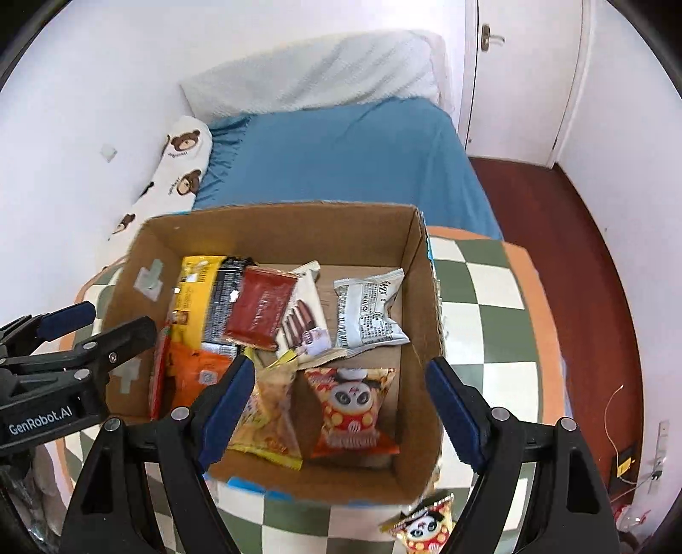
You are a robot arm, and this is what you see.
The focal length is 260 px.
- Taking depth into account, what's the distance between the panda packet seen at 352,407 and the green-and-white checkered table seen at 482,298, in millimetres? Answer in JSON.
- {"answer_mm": 211}
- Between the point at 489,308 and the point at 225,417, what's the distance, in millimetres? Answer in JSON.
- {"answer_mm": 311}
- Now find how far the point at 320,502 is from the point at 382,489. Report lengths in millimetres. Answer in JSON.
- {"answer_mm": 56}
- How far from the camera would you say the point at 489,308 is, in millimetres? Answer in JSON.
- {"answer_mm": 291}
